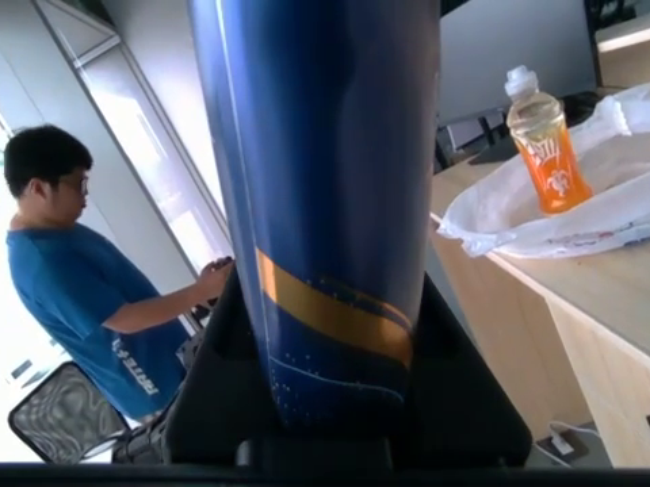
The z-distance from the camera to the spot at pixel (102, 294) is 4 ft.
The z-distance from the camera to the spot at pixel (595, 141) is 2 ft.
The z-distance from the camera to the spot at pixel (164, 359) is 5 ft.
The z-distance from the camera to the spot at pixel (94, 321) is 4 ft.
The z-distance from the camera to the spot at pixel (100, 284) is 4 ft.
